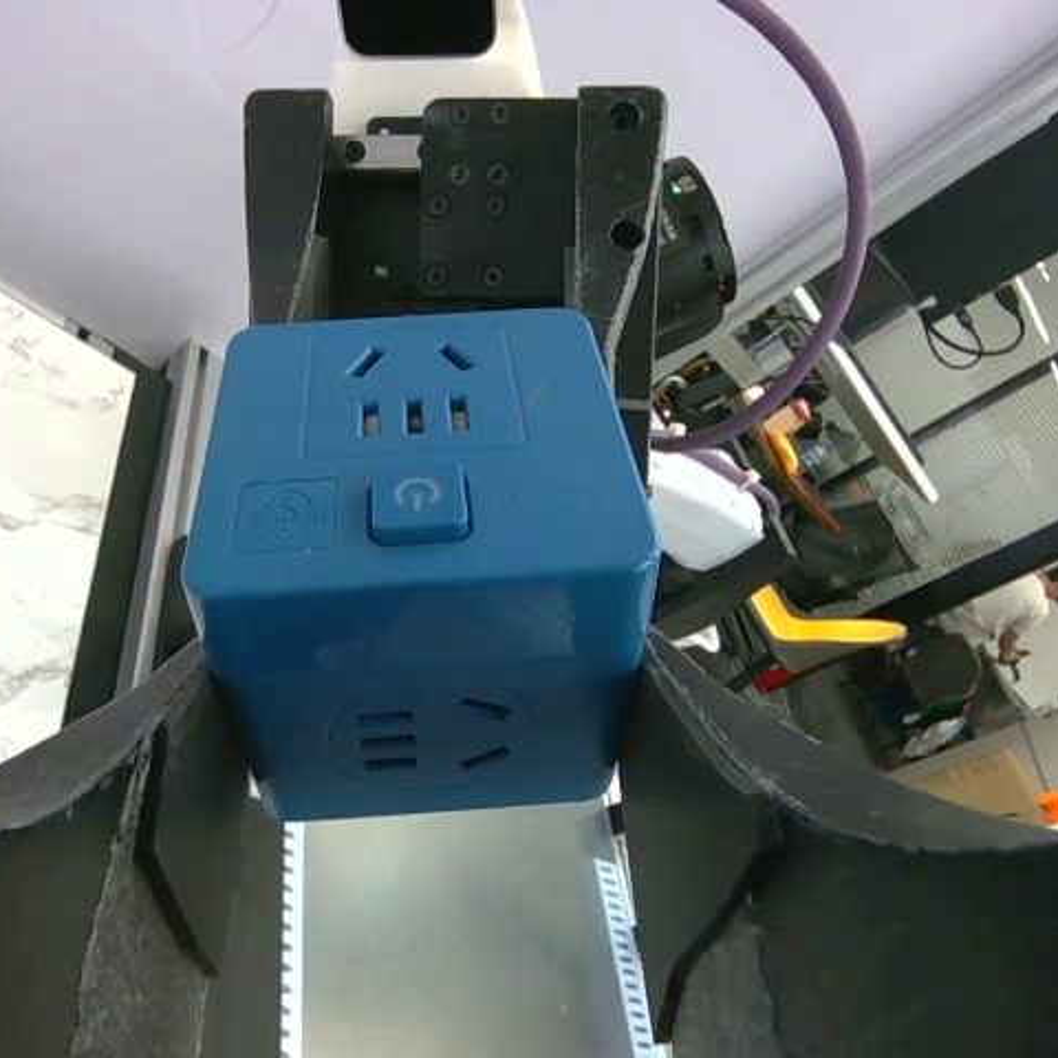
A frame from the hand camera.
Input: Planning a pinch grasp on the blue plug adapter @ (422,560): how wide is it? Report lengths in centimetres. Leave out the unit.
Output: 5.7
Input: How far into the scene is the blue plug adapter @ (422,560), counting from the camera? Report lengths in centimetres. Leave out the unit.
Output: 10.4
